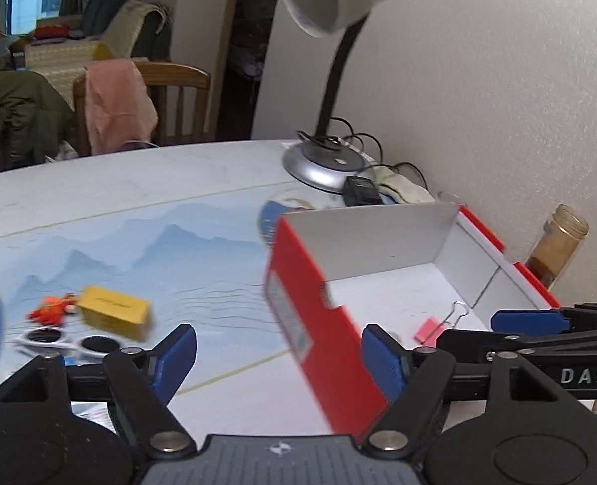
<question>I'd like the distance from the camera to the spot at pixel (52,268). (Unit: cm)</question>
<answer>37.3 centimeters</answer>
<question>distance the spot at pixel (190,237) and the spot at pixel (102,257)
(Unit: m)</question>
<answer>0.119 meters</answer>
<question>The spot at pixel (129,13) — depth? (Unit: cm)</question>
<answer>171.4 centimeters</answer>
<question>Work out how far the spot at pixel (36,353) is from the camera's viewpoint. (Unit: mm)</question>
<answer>281 millimeters</answer>
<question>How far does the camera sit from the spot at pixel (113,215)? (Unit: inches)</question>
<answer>18.6 inches</answer>
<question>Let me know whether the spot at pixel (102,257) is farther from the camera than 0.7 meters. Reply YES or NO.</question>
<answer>NO</answer>
